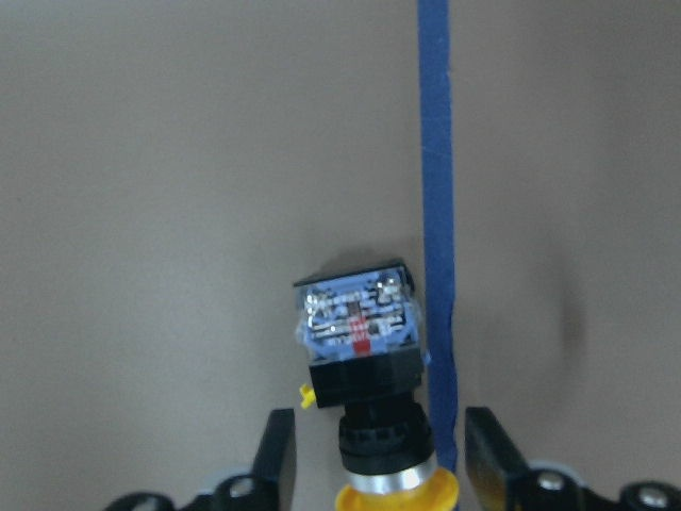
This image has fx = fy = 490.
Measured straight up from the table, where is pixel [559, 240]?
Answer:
About 0 millimeters.
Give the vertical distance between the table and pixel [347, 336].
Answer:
About 29 millimeters.
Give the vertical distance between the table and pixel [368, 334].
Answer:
About 29 millimeters.
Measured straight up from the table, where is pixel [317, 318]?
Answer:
About 28 millimeters.
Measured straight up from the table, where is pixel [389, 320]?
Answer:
About 30 millimeters.
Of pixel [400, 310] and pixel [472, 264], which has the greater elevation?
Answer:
Pixel [400, 310].
